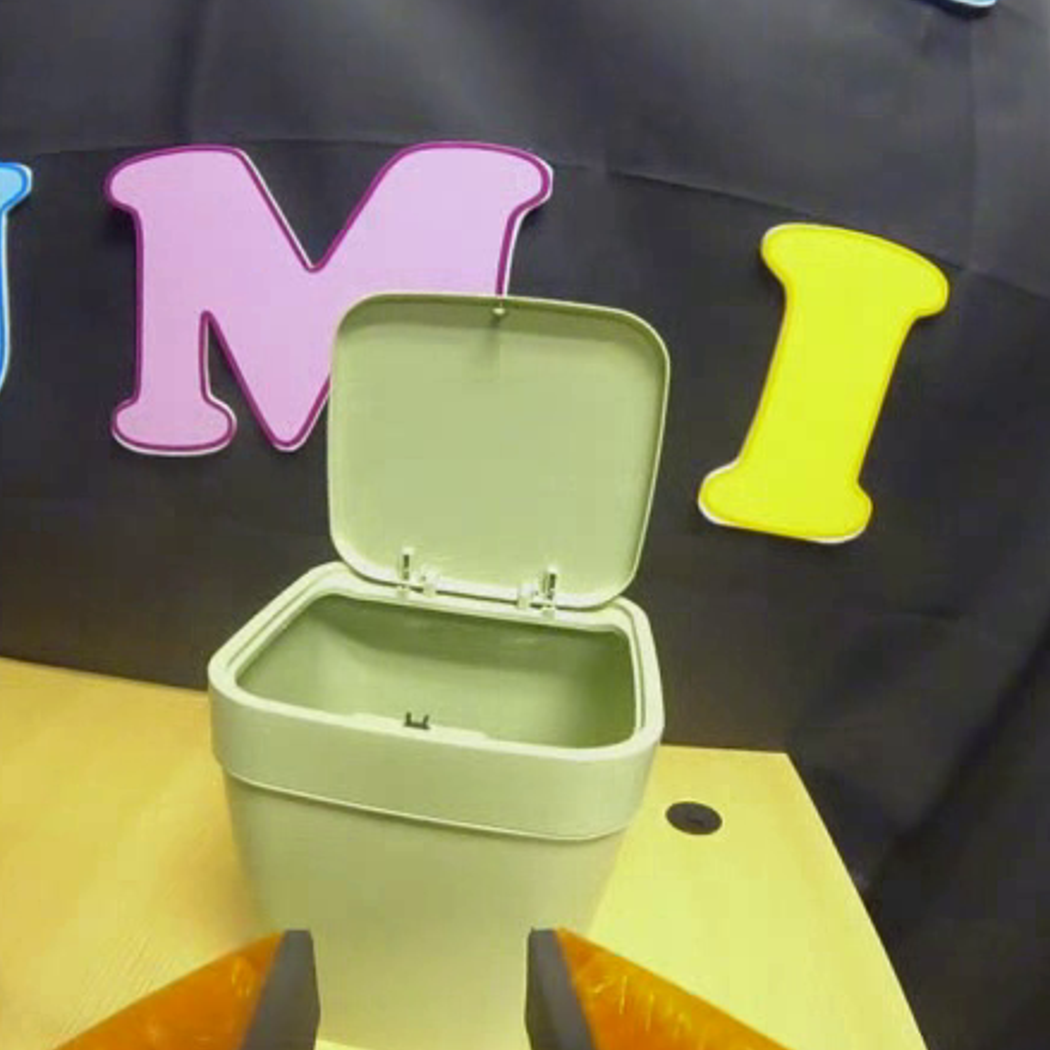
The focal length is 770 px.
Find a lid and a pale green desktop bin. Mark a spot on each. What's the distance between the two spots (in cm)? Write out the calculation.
Lid: at (491, 393), depth: about 40.6 cm
Pale green desktop bin: at (503, 541), depth: about 44.5 cm
Offset across the image: about 9.0 cm
Depth offset = 44.5 - 40.6 = 3.9 cm
Total distance = sqrt(offset across the image^2 + depth offset^2) = sqrt(9.0^2 + 3.9^2) = 9.8 cm
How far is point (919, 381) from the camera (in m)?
0.494
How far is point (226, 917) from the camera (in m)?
0.493
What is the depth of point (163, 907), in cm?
49.4
